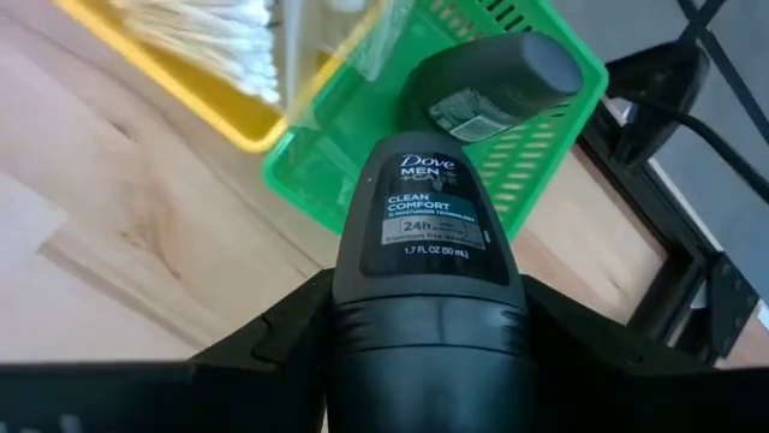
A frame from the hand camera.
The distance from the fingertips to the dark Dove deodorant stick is 1.2 inches.
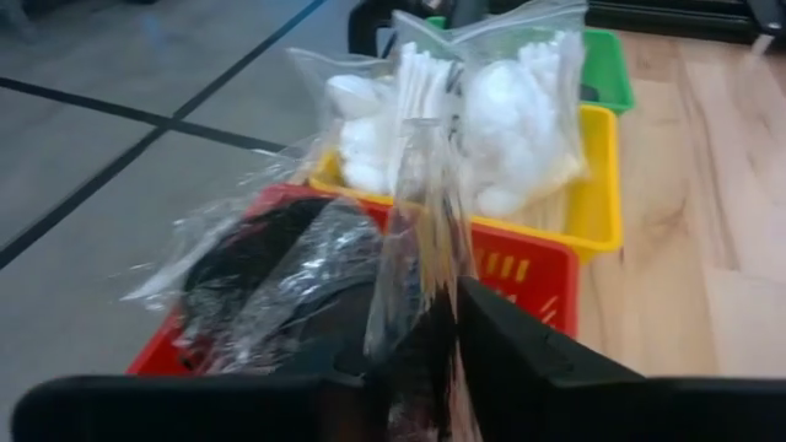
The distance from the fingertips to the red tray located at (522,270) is 3.6 inches.
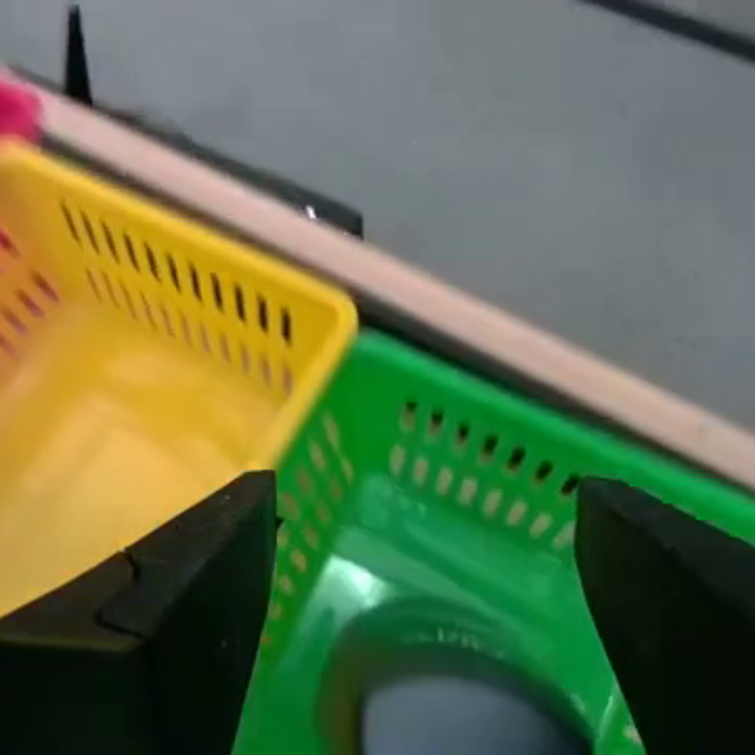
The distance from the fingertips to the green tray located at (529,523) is 3.3 inches.
